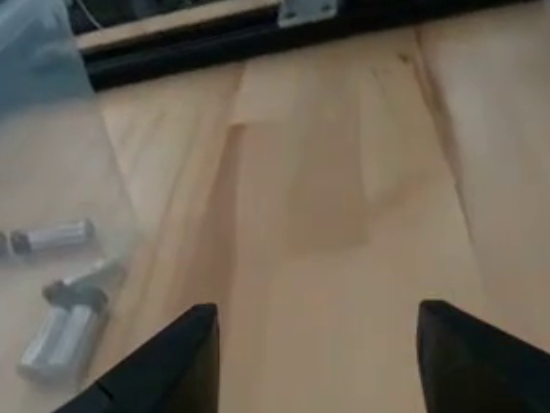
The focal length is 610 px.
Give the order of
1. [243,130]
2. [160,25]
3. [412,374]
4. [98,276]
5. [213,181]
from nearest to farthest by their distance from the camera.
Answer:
[412,374] < [98,276] < [213,181] < [243,130] < [160,25]

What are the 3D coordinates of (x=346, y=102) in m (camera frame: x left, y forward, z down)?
(-0.049, 0.428, -0.072)

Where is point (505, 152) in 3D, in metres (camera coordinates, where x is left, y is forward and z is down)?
(-0.125, 0.335, -0.029)

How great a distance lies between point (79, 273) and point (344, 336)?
14.7 centimetres

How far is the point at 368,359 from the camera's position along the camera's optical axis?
24.3 cm

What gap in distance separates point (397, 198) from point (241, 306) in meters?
0.104

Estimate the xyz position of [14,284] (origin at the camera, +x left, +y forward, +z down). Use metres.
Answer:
(0.150, 0.343, 0.045)

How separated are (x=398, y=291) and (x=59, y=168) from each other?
0.168 metres

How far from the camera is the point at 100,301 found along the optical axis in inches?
11.80

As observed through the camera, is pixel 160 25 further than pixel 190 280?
Yes

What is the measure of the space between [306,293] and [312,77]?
0.236m

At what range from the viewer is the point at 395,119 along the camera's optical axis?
0.392m

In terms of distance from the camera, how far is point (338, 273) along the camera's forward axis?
28.8 cm

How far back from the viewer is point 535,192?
0.301 meters

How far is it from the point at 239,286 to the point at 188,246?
0.050 m

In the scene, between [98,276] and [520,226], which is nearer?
[520,226]

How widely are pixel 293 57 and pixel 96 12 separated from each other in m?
2.507

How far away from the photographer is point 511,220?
289 mm

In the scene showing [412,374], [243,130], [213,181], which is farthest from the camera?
[243,130]

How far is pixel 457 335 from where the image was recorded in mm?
89

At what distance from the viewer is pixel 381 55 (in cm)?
47.3

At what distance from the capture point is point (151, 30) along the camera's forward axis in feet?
2.078

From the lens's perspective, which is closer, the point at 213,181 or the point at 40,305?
the point at 40,305
